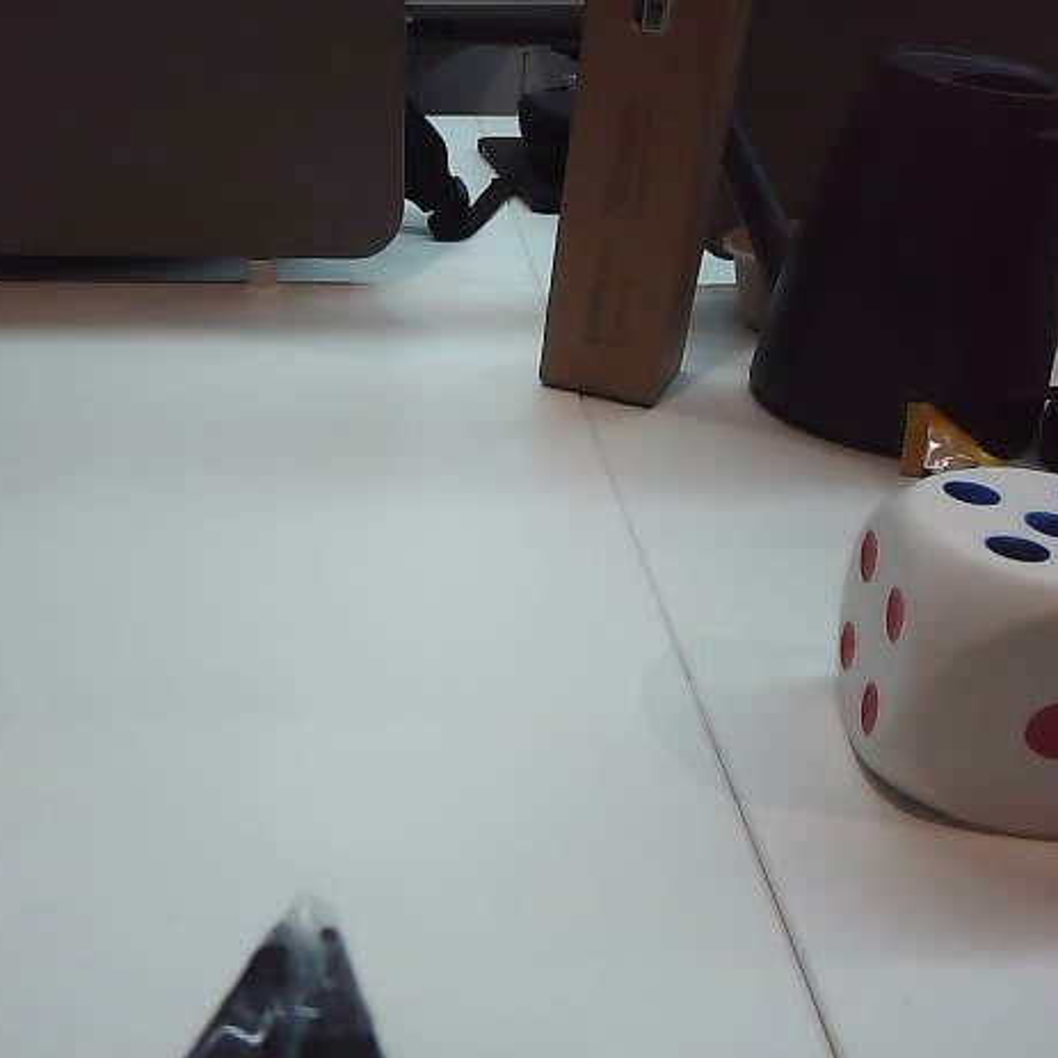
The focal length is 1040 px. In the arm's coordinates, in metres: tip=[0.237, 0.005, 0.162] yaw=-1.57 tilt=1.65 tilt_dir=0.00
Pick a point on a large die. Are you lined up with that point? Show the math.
Large die: pixel (992, 652)
Spot straight below the gripper: below the image
Error right in the image: about 0.161 m
Error up in the image: about 0.170 m
Image right, in the arm's axes = (cos(yaw), sin(yaw)) = (cos(-1.57), sin(-1.57)) = (0.001, -1.000)
Image up, in the arm's axes = (-sin(yaw), cos(yaw)) = (1.000, 0.001)
Move = error right * image right + error up * image up = 0.161 * (0.001, -1.000) + 0.170 * (1.000, 0.001) = (0.170, -0.161) m
Goal = tip + move = (0.237, 0.005) + (0.170, -0.161) = (0.407, -0.156) m
Length of the move = sqrt(0.170^2 + (-0.161)^2) = 0.234 m
Lined up (within 0.02 m)? 0.234 >= 0.02, so no
